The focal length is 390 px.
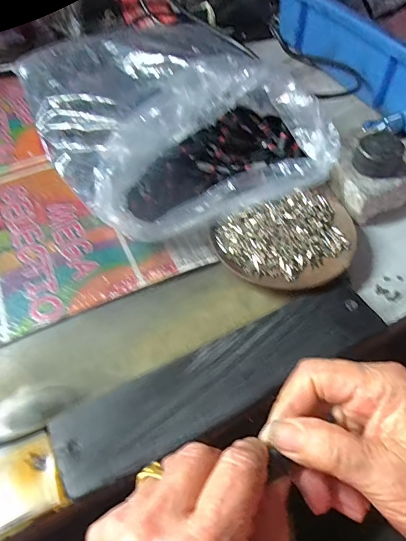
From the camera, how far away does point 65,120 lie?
383 mm

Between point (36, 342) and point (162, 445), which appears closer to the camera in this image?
point (162, 445)

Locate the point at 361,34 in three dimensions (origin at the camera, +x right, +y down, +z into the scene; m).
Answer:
(0.163, -0.242, 0.403)

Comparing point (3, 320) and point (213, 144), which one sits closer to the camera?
point (3, 320)

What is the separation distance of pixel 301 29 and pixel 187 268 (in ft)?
1.19

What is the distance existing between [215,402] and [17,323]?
157 millimetres

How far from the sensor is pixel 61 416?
24.4 cm

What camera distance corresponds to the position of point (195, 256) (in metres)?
0.32

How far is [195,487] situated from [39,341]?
16.7 centimetres

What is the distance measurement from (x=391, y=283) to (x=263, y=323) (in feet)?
0.37

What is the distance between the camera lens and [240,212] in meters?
0.33

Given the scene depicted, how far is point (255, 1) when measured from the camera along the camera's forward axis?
0.53 m

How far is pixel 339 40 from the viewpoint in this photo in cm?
43.4

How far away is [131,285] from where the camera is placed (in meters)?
0.30

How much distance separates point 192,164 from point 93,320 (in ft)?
0.56

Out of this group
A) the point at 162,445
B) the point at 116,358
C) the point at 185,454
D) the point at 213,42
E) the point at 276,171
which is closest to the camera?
the point at 185,454

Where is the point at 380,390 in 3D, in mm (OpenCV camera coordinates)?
(85, 57, 188)

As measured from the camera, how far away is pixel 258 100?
14.31 inches

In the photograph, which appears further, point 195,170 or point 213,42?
point 213,42

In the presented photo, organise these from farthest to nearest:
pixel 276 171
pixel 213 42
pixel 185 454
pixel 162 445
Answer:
pixel 213 42 → pixel 276 171 → pixel 162 445 → pixel 185 454

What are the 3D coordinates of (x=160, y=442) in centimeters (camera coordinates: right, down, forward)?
(-2.5, 10.2, 23.2)

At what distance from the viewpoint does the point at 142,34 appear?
16.90 inches

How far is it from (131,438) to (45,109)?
0.33m
